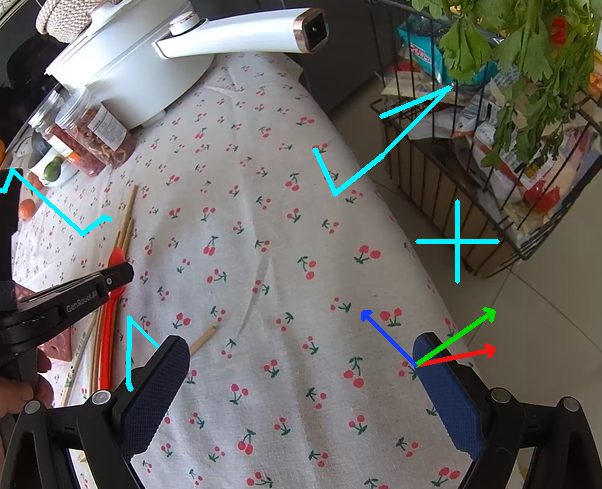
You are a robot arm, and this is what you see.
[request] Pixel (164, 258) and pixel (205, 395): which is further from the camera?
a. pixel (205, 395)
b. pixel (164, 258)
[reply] b. pixel (164, 258)
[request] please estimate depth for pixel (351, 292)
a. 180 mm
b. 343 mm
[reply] a. 180 mm
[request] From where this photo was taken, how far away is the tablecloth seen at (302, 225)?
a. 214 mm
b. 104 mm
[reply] a. 214 mm
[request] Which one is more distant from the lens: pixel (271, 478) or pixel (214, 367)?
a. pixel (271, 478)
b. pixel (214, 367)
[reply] b. pixel (214, 367)
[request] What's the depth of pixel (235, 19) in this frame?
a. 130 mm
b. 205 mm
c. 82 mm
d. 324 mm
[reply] b. 205 mm
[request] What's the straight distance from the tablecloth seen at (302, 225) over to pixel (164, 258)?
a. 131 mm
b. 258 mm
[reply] a. 131 mm
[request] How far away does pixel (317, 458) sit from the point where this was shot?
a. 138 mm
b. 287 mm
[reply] a. 138 mm
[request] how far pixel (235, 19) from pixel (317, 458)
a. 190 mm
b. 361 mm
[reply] b. 361 mm
